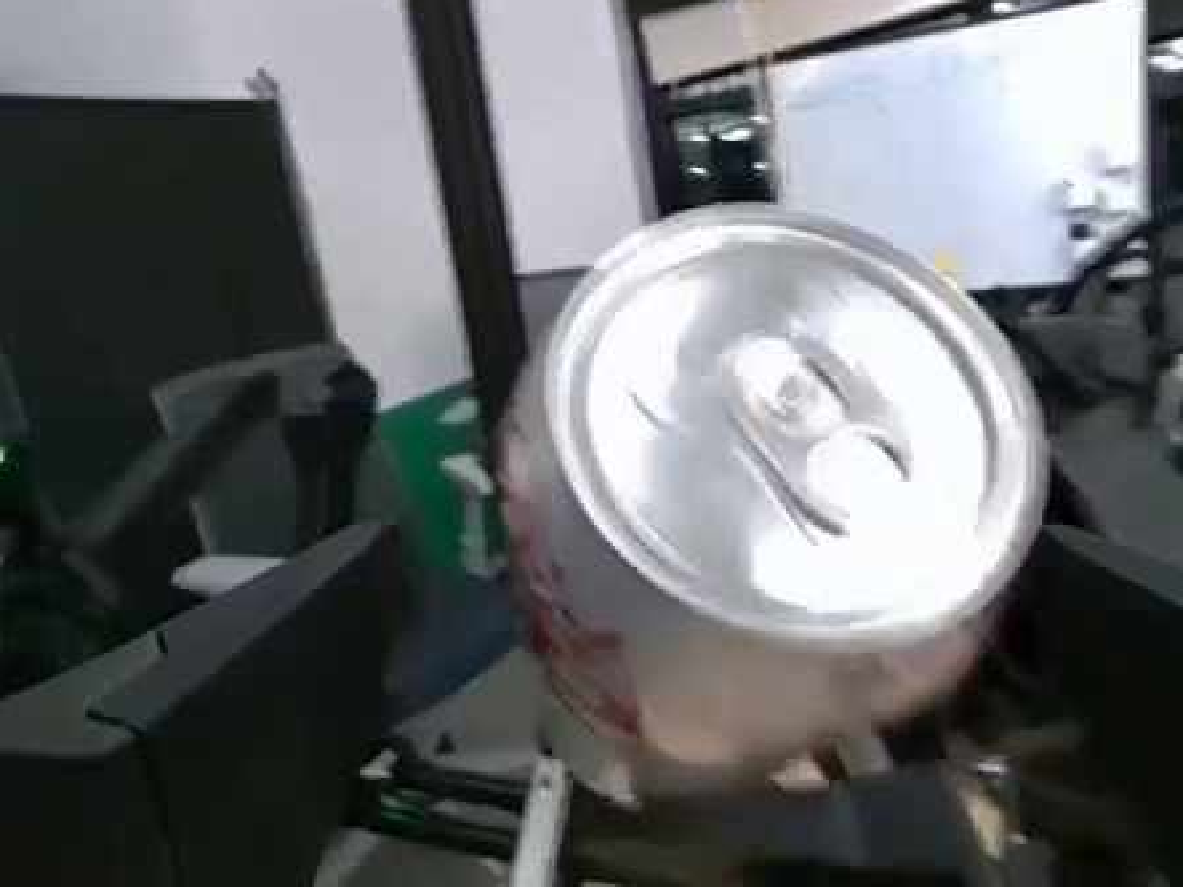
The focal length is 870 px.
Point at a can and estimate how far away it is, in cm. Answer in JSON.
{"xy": [776, 462], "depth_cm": 10.5}
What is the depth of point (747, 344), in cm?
11.2
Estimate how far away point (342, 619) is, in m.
0.09
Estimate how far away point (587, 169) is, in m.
3.38
